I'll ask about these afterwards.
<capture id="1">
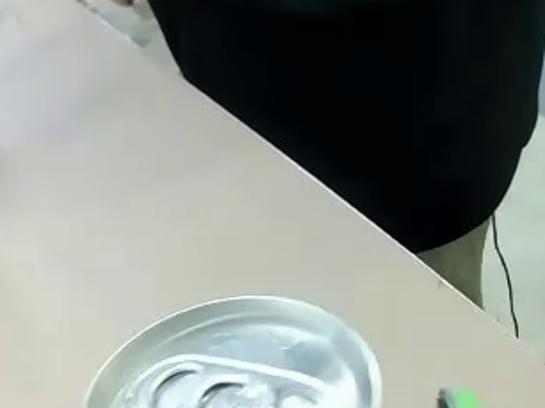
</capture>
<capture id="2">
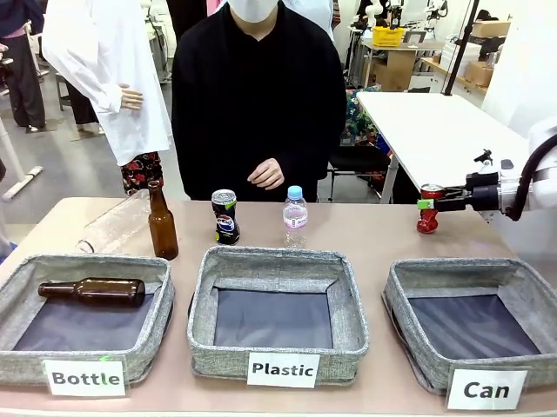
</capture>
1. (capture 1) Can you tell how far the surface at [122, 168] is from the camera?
Around 39.9 centimeters.
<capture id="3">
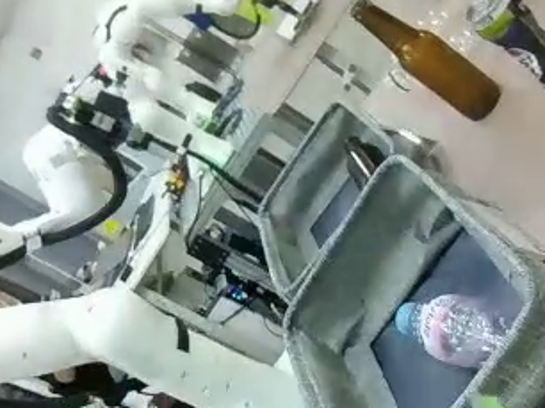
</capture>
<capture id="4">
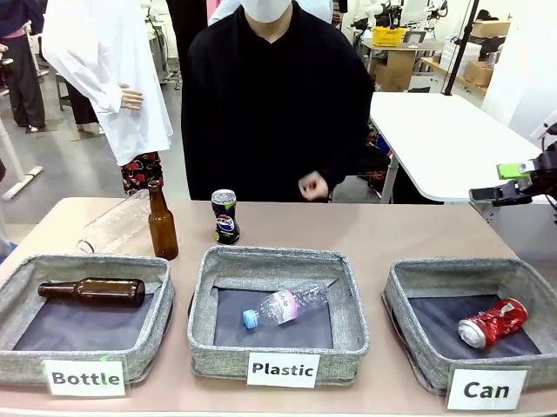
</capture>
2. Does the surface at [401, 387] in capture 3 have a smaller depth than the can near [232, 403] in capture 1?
Nope.
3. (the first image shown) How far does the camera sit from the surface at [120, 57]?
Around 52.1 centimeters.
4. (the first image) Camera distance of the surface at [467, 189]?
Around 49.8 centimeters.
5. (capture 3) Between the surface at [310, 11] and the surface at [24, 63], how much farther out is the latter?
Around 249.0 centimeters.
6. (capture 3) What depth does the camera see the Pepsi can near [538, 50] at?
Around 55.4 centimeters.
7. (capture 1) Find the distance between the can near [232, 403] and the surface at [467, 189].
Around 41.4 centimeters.
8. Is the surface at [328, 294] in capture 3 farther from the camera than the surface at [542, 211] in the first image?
Nope.
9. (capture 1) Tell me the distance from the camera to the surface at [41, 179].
Around 41.7 centimeters.
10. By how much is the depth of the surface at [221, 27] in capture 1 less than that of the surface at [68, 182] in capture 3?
64.8 centimeters.
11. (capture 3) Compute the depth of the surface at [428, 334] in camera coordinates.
Around 50.4 centimeters.
